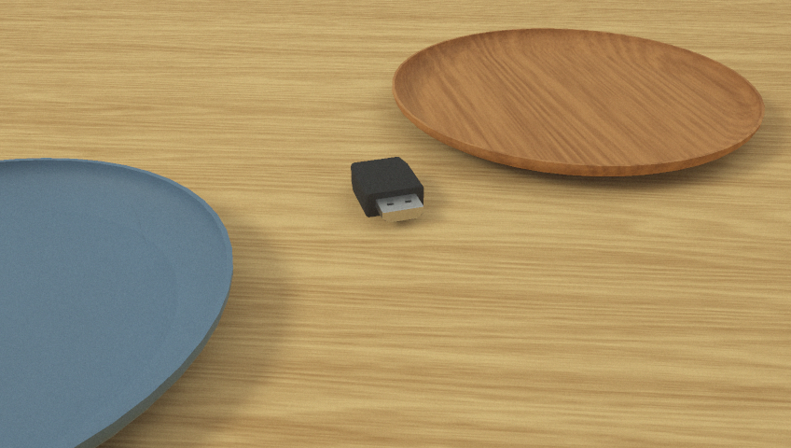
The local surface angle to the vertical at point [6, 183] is 54°.
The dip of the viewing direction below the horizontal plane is 32°.
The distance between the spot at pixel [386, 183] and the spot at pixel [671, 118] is 136 millimetres.
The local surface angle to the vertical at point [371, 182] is 90°.
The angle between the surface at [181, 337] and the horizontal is 20°.
